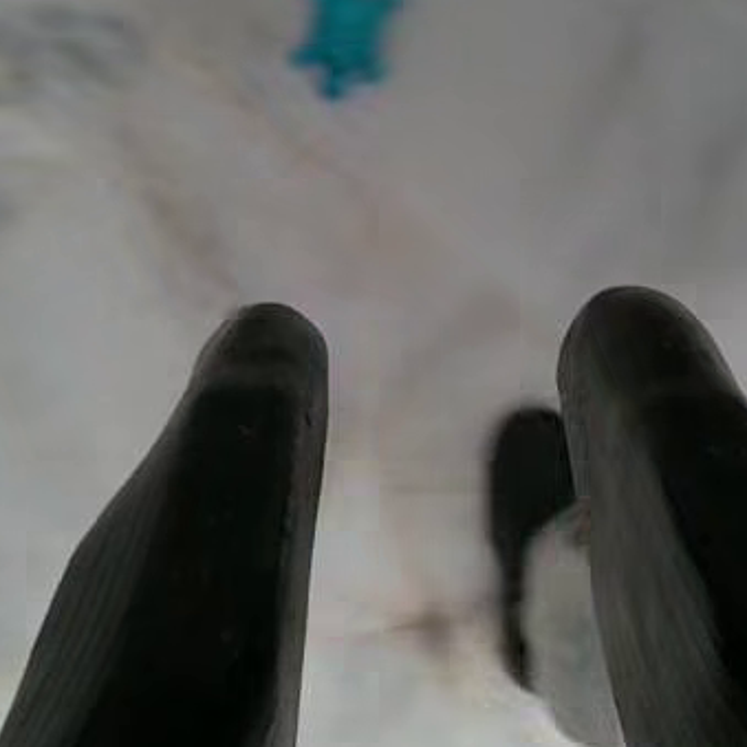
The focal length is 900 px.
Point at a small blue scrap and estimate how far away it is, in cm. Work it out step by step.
Location: (347, 29)
Edges: (302, 30), (387, 46)
Size in the image = √((387 - 302)² + (46 - 30)²) = 86 px
Physical size ≈ 6.1 cm
Distance = focal length · physical size / size in the image = 900 · 6.1 / 86 = 63.8 cm
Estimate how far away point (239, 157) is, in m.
0.636
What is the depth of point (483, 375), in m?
0.628
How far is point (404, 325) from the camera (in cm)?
63.1
